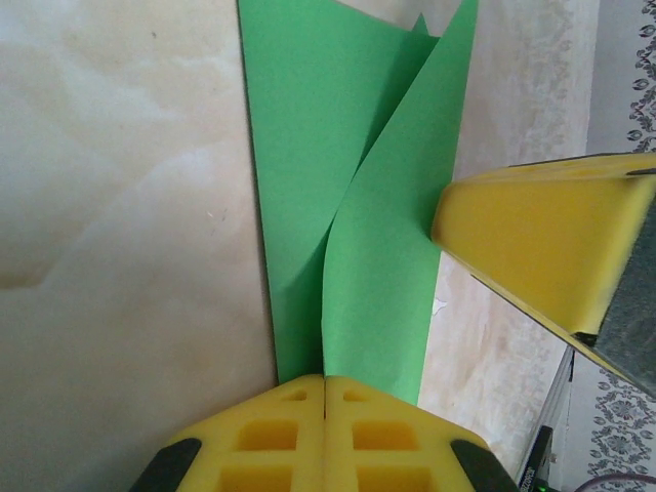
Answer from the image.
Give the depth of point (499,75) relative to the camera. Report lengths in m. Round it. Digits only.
0.19
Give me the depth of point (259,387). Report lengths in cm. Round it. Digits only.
9
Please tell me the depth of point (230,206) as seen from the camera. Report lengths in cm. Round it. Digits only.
7
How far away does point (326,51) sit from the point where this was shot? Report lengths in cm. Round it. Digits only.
9
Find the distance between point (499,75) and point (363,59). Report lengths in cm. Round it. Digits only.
13
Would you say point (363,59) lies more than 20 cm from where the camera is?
no
